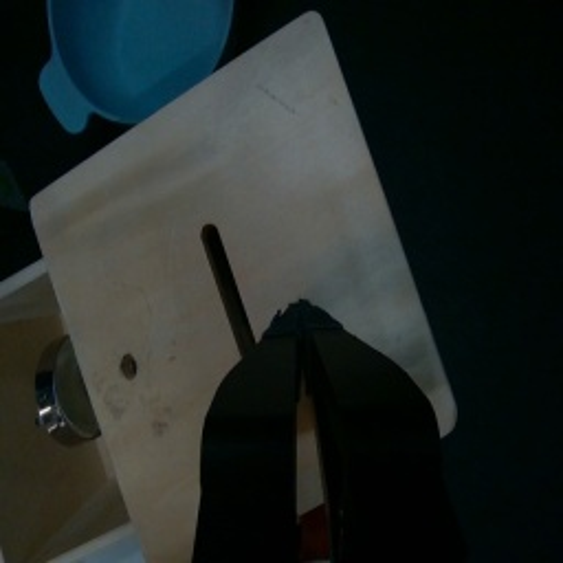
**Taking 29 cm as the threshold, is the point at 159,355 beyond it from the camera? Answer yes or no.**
No

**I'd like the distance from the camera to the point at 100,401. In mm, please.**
151 mm

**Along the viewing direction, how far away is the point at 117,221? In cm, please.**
15.0 cm

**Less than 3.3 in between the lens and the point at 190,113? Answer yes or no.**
No

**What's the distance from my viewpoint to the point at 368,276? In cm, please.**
14.0 cm

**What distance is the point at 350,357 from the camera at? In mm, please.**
95 mm

